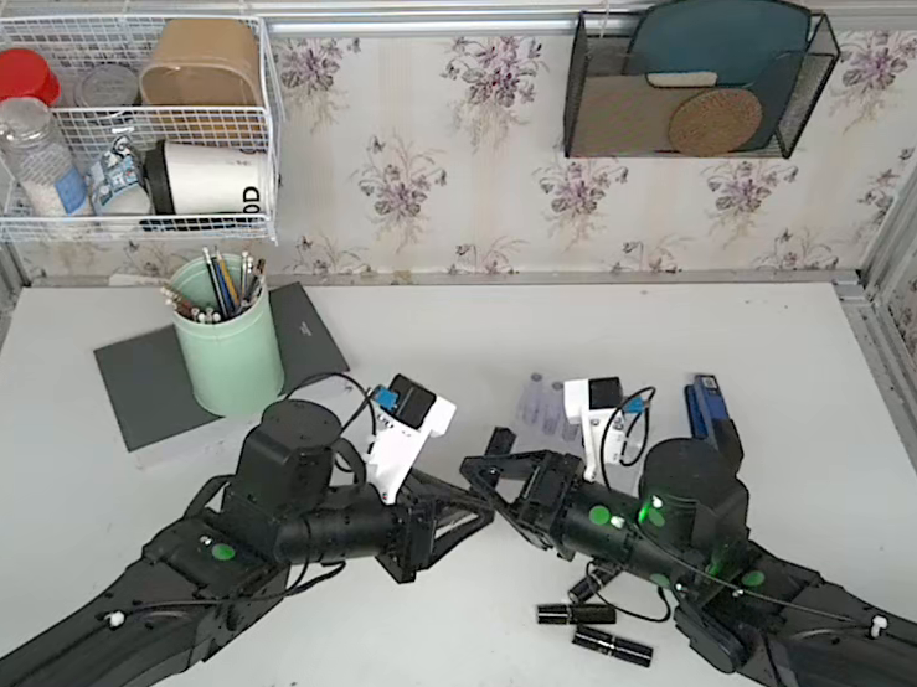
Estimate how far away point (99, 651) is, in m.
0.511
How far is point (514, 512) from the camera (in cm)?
70.6
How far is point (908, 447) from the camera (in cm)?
107.6
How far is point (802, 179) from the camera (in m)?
1.161
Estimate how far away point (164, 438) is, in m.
1.009
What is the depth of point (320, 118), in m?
1.096
